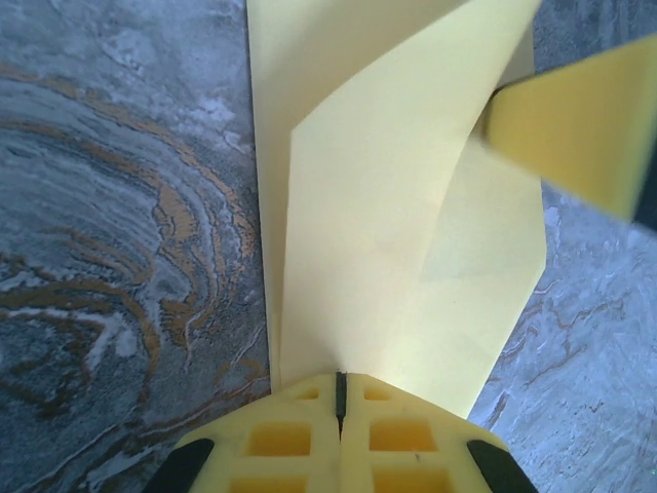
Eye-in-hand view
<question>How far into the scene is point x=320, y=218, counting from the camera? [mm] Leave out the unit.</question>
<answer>85</answer>
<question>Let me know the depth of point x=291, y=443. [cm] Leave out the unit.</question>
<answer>7.1</answer>
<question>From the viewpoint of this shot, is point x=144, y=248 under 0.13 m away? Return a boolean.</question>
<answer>True</answer>
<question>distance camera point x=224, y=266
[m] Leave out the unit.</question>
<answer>0.076</answer>
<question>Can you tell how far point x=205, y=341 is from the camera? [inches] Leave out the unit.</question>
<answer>3.0</answer>
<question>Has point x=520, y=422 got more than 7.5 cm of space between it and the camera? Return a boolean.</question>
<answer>True</answer>
